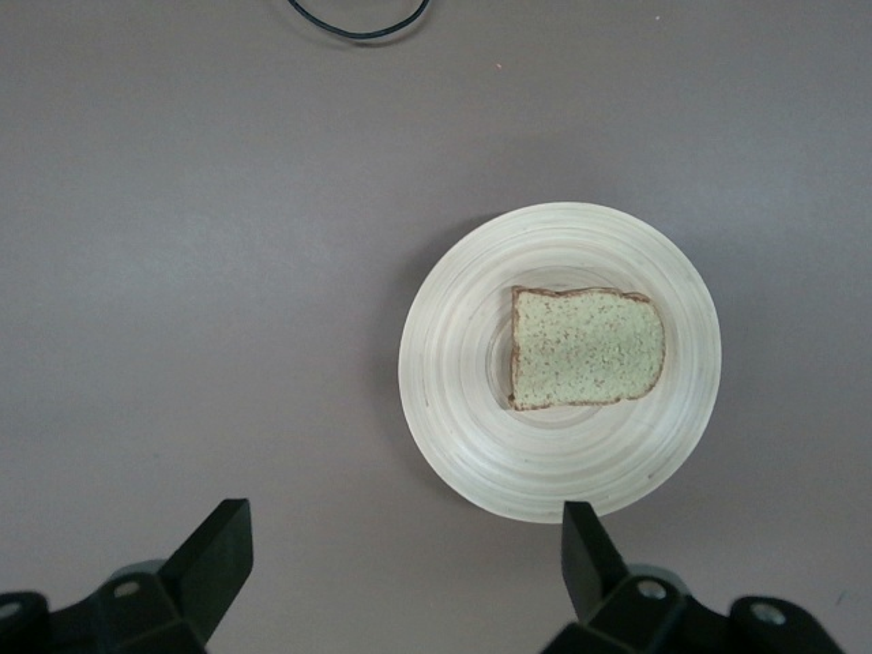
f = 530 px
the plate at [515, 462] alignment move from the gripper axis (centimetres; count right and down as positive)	+8.4, +9.6
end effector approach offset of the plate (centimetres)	34.9
